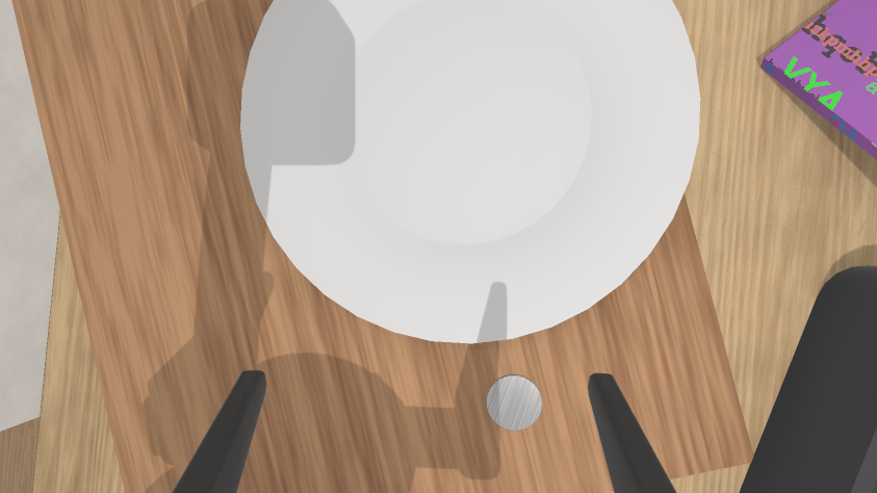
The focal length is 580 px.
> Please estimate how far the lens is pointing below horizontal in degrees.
~85°.
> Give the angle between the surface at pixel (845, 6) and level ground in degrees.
~21°.
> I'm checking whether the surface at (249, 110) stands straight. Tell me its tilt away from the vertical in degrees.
~84°.
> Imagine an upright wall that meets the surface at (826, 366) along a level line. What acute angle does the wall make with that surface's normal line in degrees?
~90°.
